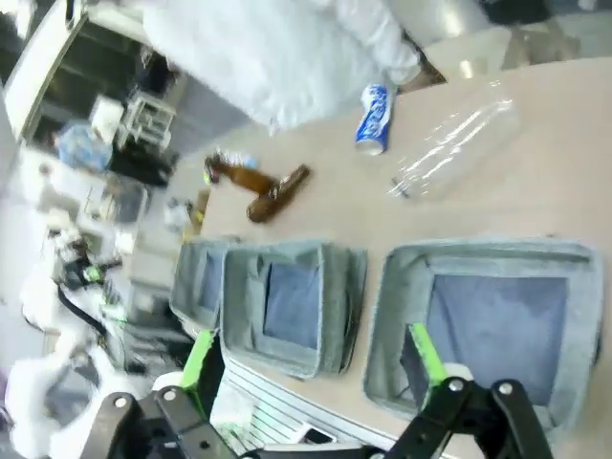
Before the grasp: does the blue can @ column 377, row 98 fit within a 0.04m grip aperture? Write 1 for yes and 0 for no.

0

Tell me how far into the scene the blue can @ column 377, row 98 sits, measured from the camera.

23.8in

